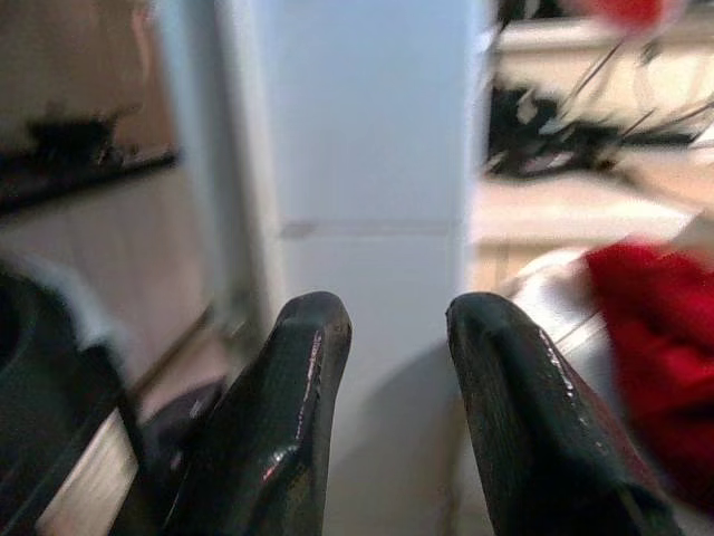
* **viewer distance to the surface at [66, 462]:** 21.7 cm
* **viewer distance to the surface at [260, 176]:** 27.9 cm
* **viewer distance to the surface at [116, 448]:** 25.9 cm
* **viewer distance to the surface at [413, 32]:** 24.6 cm
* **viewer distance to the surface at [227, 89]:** 25.5 cm
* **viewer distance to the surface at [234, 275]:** 30.9 cm
